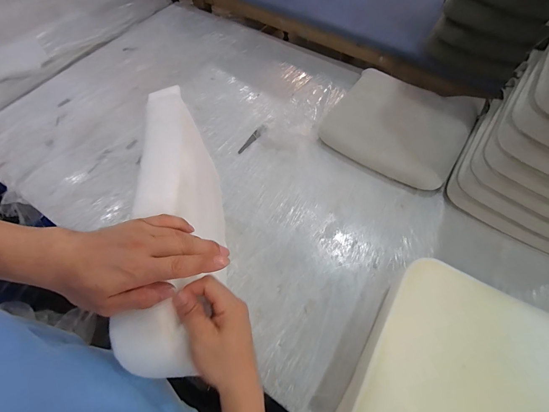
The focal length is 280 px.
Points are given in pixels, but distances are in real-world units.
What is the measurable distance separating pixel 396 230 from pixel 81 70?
4.776 ft

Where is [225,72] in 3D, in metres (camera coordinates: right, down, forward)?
(-0.211, -0.576, 1.198)

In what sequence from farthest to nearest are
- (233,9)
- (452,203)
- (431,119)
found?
(233,9), (431,119), (452,203)

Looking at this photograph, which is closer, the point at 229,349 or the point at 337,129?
the point at 229,349

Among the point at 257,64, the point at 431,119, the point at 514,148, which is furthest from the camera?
the point at 257,64

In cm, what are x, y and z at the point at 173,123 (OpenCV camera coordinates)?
(-15.4, -12.5, 42.3)

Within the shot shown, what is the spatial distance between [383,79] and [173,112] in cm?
89.1

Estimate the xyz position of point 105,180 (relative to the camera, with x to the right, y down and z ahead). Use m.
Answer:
(-0.576, -0.085, 0.948)

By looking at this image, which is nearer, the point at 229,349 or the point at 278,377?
the point at 229,349

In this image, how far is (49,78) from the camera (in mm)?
1207

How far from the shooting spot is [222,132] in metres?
1.04

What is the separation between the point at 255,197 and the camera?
0.90 m

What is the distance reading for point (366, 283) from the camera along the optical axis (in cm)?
74.3

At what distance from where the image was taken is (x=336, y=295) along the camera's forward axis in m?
0.73

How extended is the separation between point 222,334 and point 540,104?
2.243 feet

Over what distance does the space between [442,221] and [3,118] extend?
63.97 inches

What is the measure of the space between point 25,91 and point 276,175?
1.13 m

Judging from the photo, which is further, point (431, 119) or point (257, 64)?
point (257, 64)

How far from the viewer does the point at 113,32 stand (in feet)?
4.53

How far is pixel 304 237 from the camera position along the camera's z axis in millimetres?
827

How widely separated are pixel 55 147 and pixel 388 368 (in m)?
1.25

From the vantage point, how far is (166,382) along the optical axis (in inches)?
15.58

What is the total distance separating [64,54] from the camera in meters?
1.27
